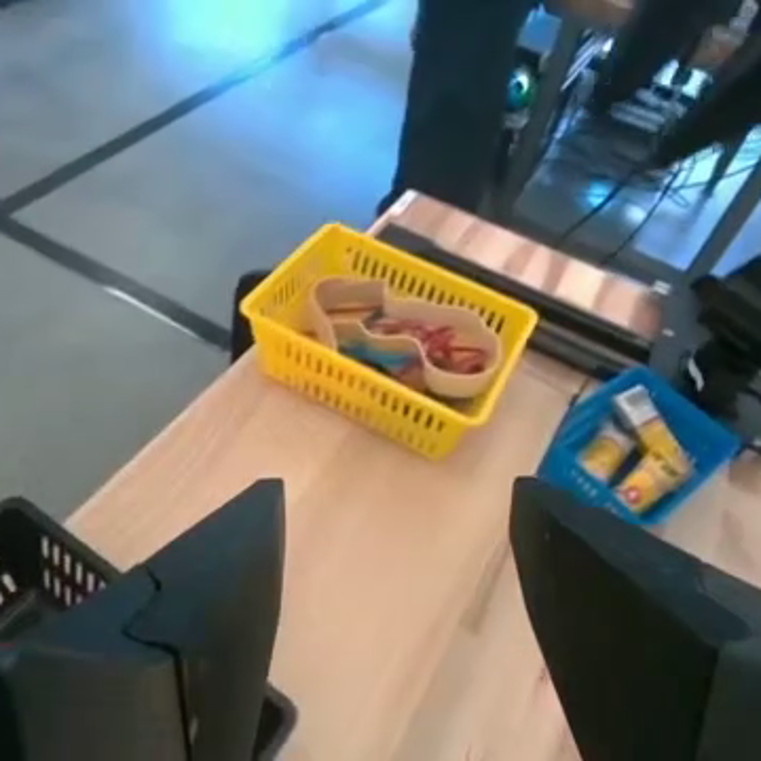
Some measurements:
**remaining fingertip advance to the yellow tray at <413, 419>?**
0.263m

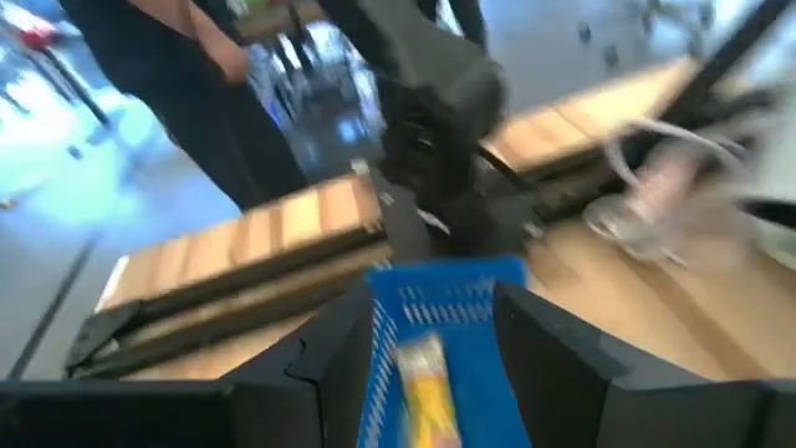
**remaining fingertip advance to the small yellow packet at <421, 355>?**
0.135m

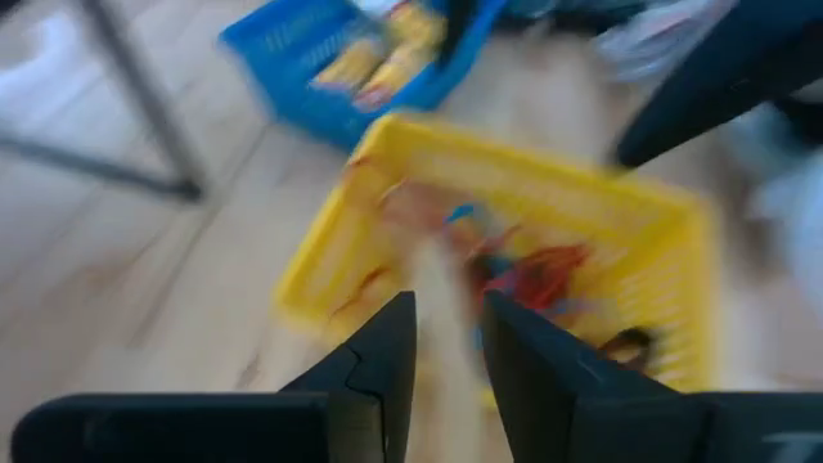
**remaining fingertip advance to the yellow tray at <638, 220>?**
0.082m

